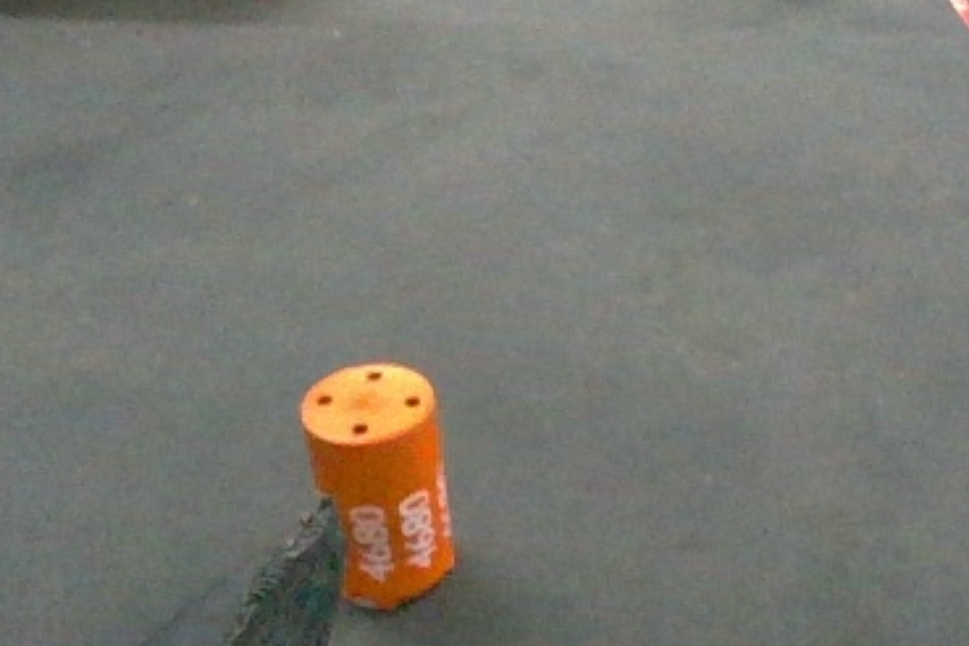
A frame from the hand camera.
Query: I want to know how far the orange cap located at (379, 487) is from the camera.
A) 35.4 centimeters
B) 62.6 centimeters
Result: A
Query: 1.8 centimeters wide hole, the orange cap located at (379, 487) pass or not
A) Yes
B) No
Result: B
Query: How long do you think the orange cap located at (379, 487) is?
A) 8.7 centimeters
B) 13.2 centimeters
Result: A
